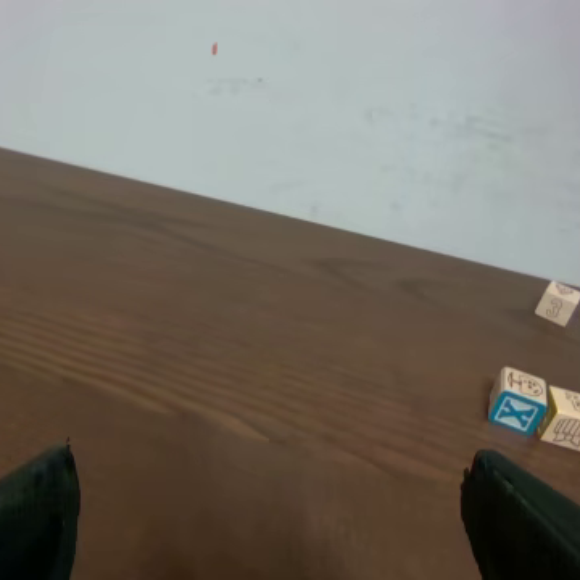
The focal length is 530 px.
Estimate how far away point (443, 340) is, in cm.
45.3
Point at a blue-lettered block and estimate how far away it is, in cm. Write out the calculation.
Pixel: (517, 393)
Edges: (493, 392), (545, 410)
Apparent size = sqrt((545 - 493)^2 + (410 - 392)^2) = 55 px
Real size ≈ 3.5 cm
Distance = focal length * real size / apparent size = 530 * 3.5 / 55 = 33.7 cm
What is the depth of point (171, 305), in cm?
43.1
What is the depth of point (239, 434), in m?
0.33
